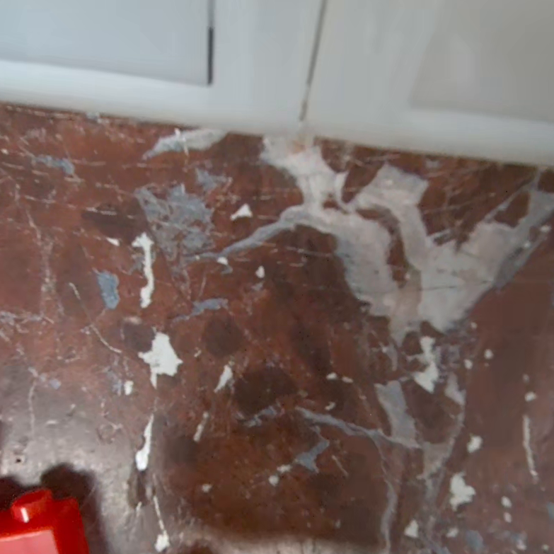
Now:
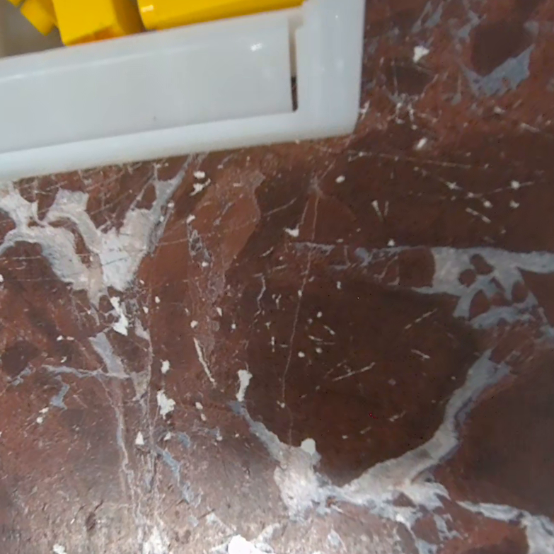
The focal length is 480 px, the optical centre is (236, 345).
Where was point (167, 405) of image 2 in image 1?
[462, 494]
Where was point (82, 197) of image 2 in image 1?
[417, 185]
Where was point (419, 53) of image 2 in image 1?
out of view
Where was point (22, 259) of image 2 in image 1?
[302, 252]
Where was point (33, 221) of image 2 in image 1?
[333, 201]
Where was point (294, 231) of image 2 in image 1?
out of view
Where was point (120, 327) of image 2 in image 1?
[425, 379]
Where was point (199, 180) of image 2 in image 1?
out of view
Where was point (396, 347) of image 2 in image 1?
out of view
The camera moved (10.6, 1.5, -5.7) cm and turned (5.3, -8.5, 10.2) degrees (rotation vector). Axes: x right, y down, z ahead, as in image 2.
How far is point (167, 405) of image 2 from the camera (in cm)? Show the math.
Same point in image 1: (462, 494)
Lens distortion: small, but non-square pixels can throw off triangulation
Depth by eye ≈ 16.6 cm
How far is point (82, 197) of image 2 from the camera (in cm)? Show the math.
Same point in image 1: (417, 185)
Lens distortion: small, but non-square pixels can throw off triangulation
Depth by eye ≈ 16.5 cm
